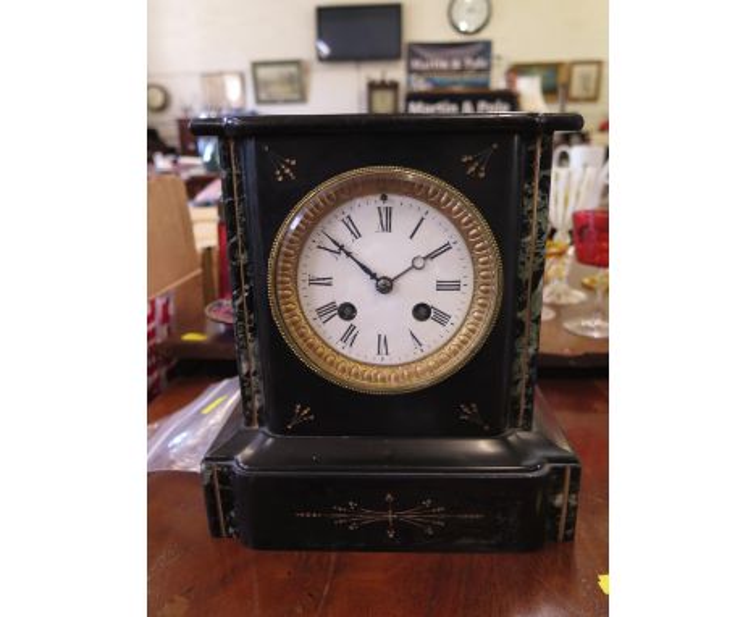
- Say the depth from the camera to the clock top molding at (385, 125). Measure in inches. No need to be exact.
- 17 inches.
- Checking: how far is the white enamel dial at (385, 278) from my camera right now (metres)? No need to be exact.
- 0.47 metres.
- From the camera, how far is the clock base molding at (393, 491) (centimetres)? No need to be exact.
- 47 centimetres.
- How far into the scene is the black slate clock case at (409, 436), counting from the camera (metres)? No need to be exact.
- 0.48 metres.
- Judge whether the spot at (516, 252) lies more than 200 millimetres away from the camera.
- Yes.
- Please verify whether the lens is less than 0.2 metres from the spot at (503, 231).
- No.
